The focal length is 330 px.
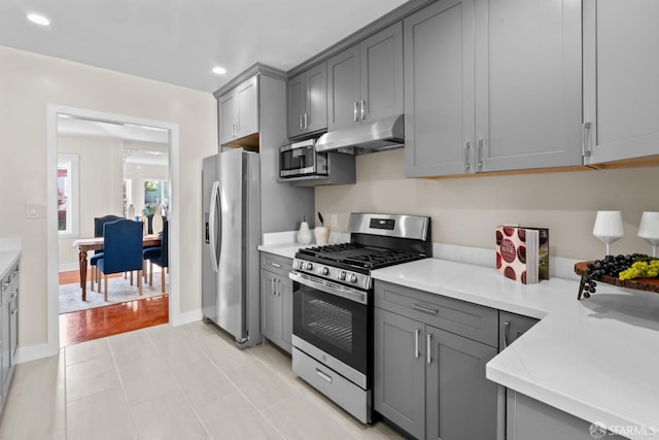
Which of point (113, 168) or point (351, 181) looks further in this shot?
point (113, 168)

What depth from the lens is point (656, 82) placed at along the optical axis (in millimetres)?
1020

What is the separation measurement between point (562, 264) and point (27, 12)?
363 centimetres

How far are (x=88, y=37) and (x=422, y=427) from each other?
3437mm

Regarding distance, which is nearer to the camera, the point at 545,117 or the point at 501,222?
the point at 545,117

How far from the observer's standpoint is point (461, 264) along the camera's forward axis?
208 centimetres

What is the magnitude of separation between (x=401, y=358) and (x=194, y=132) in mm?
3128

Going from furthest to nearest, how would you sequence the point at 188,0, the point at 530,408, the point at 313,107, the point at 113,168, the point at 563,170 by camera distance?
the point at 113,168 > the point at 313,107 > the point at 188,0 > the point at 563,170 > the point at 530,408

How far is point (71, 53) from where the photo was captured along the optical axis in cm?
277

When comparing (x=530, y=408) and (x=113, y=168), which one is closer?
(x=530, y=408)

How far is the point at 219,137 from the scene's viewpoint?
3709 millimetres

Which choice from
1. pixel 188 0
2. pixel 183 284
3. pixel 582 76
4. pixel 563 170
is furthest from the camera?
pixel 183 284

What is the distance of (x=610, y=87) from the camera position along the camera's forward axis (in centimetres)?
119

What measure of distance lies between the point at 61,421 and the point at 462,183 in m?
2.87

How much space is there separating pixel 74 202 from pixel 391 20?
676cm

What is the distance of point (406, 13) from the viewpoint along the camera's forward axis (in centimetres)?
208

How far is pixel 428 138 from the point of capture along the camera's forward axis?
1.98 metres

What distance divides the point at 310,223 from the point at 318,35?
1668mm

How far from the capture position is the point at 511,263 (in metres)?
1.68

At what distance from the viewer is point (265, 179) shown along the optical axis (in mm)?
3037

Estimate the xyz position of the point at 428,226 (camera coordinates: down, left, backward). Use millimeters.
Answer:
(43, -694, -2316)

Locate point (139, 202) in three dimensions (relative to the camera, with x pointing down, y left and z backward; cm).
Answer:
(-46, 503, -878)

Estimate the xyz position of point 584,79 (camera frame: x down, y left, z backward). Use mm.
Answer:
(-567, -1031, -1343)
